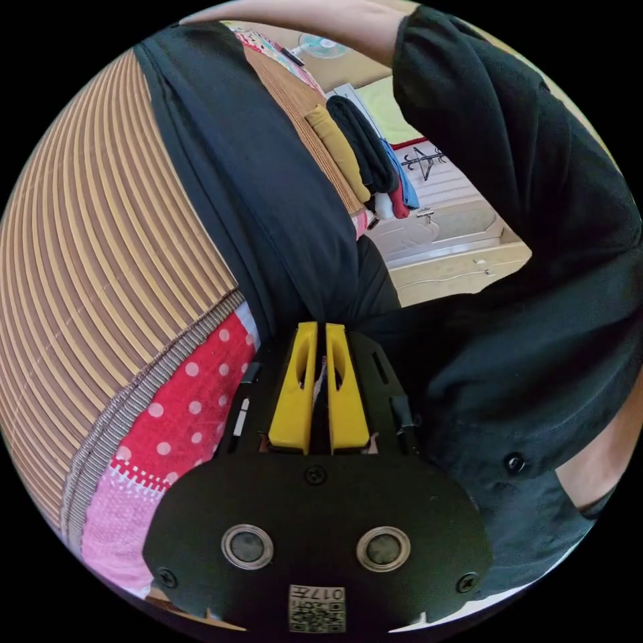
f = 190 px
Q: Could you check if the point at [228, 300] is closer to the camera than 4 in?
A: No.
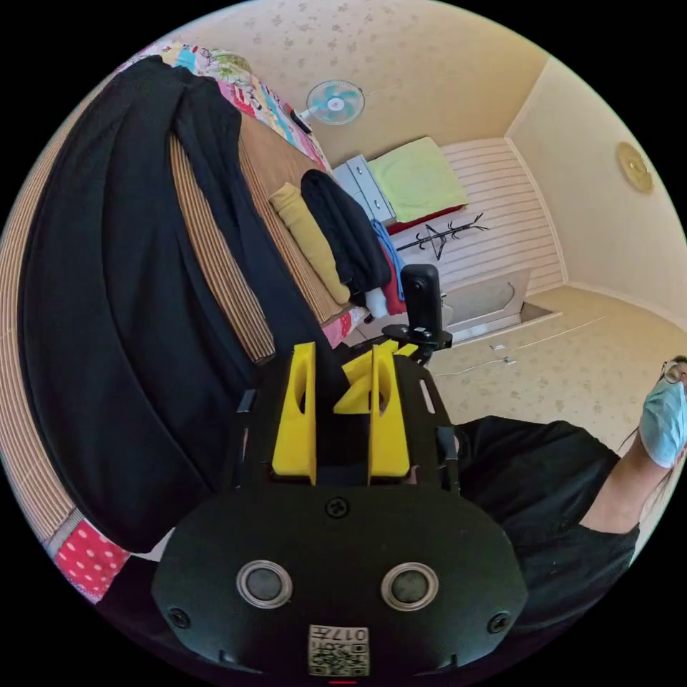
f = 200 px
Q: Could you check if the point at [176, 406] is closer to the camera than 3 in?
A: No.
